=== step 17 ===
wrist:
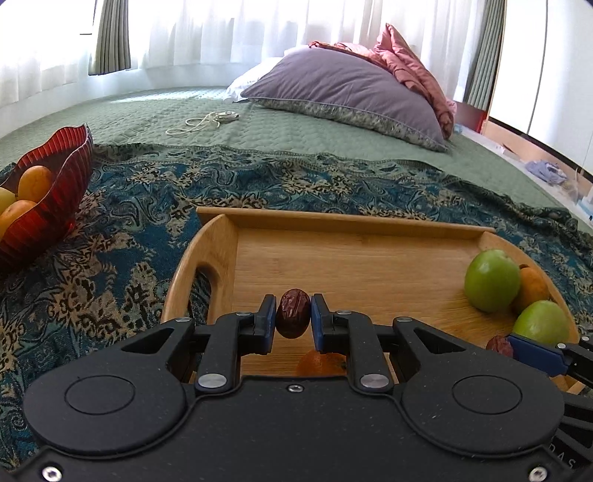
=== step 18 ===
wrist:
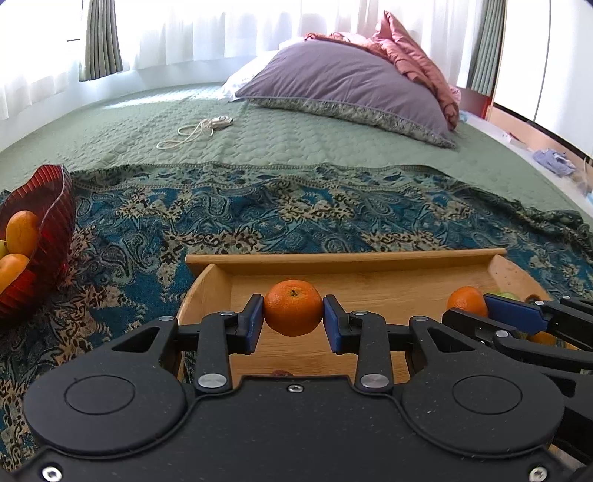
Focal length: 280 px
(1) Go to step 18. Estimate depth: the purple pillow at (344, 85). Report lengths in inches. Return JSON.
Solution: {"answer_in": 28.0}
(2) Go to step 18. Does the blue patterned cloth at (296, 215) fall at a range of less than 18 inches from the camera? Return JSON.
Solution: {"answer": true}
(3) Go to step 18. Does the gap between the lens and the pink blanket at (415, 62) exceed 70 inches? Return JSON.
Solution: {"answer": false}
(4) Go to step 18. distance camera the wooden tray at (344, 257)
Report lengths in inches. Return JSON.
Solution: {"answer_in": 10.0}
